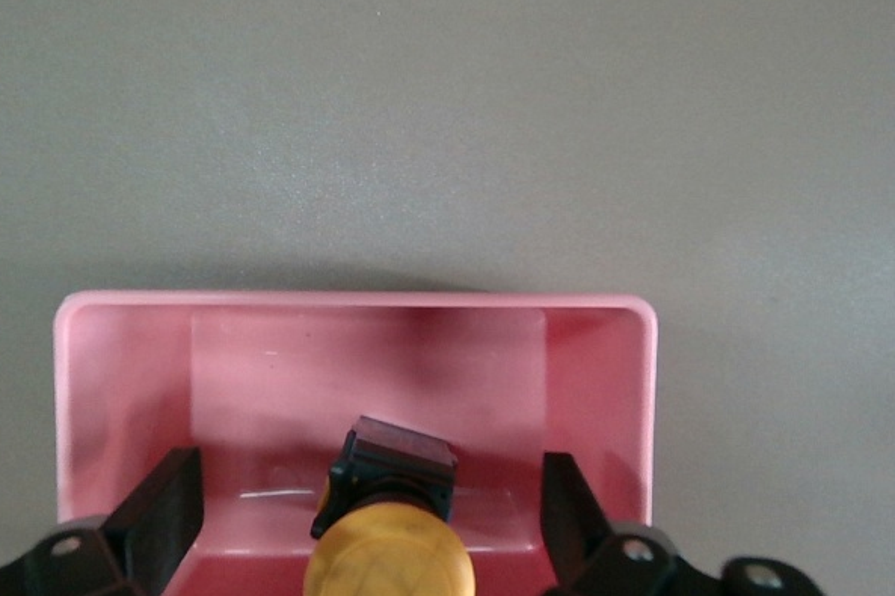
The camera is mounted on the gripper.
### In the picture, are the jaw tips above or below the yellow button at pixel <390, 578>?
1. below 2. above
2

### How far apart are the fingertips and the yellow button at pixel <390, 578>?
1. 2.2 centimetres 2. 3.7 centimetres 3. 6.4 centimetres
2

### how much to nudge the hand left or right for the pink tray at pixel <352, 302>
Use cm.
0.6 centimetres to the left

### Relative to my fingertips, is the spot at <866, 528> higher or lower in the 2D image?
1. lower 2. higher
1

